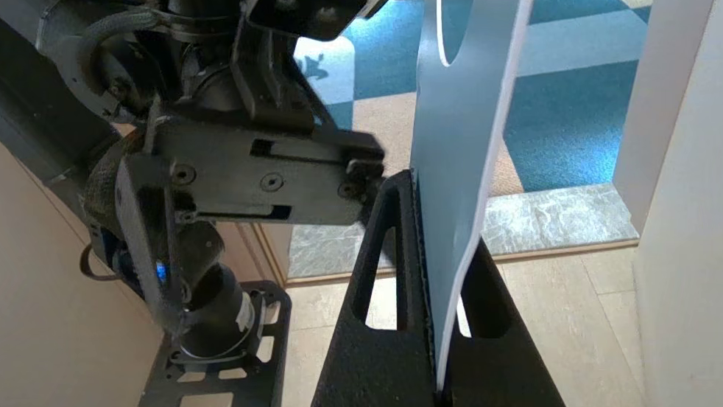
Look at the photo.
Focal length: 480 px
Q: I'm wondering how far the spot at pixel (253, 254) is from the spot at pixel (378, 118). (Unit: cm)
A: roughly 89.0cm
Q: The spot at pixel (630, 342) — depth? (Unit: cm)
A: roughly 100.4cm
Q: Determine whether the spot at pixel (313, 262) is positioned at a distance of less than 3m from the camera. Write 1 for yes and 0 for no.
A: 1
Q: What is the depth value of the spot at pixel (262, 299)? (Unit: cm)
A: roughly 54.8cm
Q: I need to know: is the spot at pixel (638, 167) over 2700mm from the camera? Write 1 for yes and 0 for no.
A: 0
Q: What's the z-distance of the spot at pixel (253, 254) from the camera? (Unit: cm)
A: roughly 113.3cm
